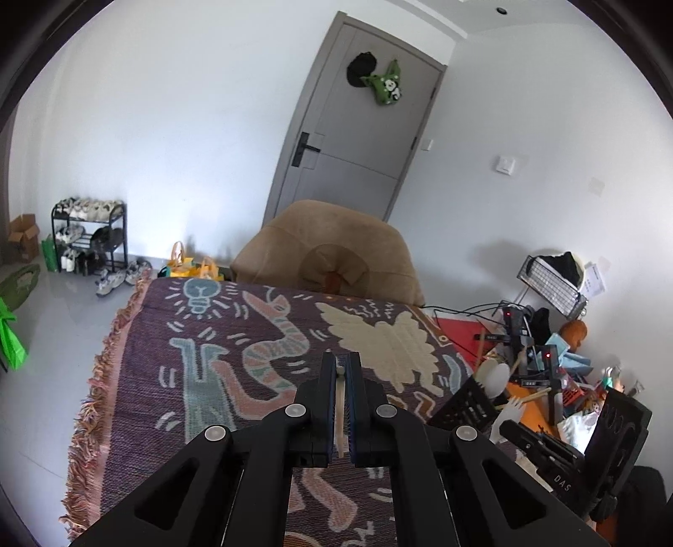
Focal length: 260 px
[request] In this picture, how far from the camera is the spot at pixel [399, 227]?
[reply] Approximately 5.6 ft
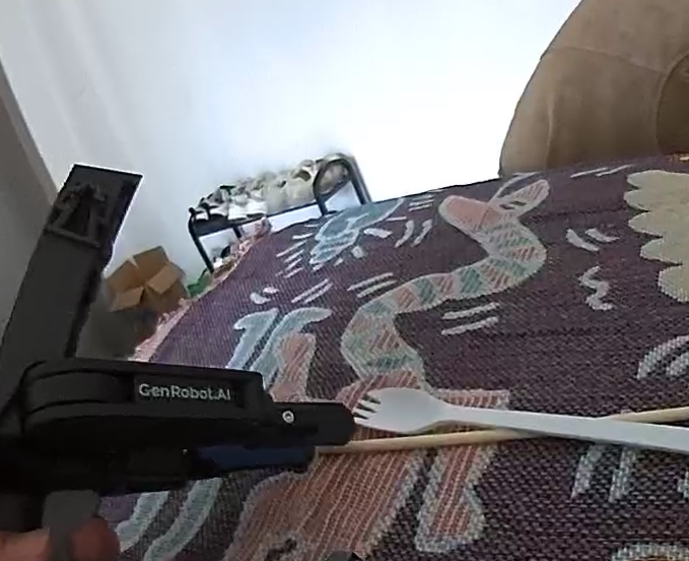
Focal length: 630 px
[request] In this picture, how far from the camera is the spot at pixel [90, 508]?
[reply] Approximately 0.6 ft
